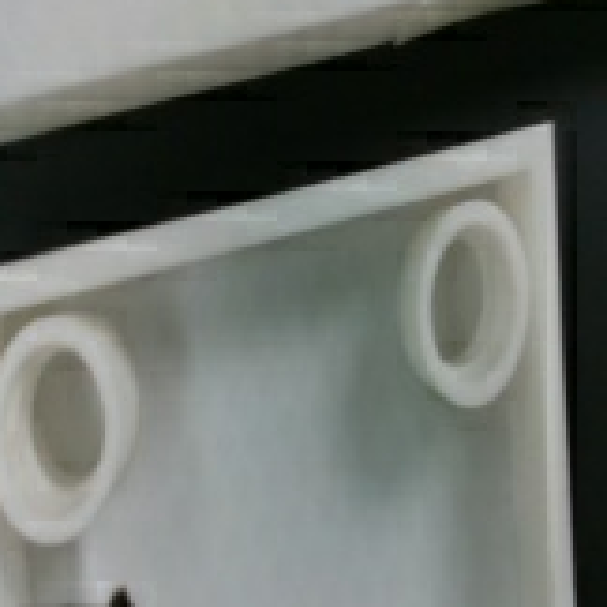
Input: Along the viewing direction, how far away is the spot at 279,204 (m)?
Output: approximately 0.165 metres
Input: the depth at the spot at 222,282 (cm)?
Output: approximately 18.8 centimetres
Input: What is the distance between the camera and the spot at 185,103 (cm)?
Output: approximately 18.8 centimetres
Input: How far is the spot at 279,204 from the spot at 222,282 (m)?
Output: approximately 0.032 metres
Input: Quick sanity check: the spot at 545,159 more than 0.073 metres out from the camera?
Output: yes
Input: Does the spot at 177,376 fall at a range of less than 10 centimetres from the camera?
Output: no
